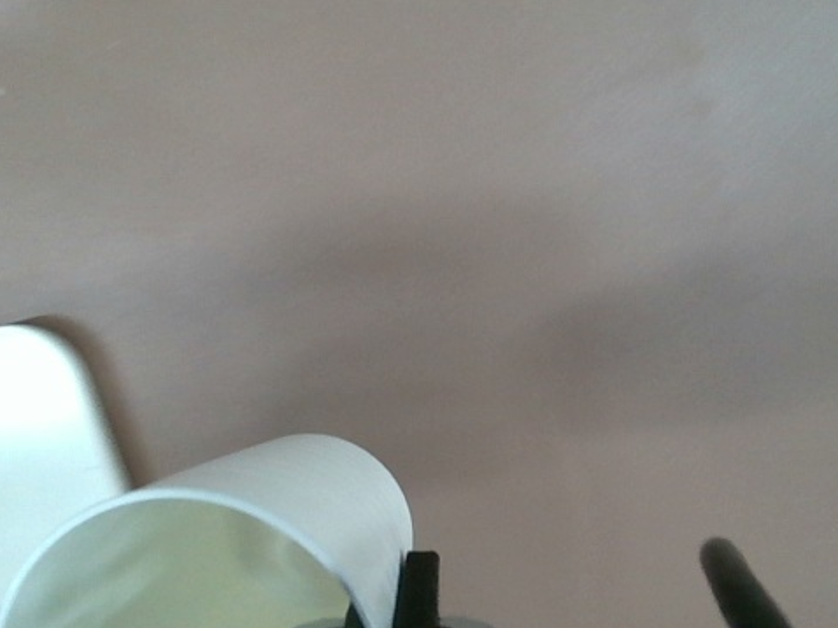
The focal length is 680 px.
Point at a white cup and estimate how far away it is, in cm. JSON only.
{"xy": [258, 542], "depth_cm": 19.6}
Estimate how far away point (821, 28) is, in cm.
26.4
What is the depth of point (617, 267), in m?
0.295
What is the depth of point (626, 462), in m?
0.312
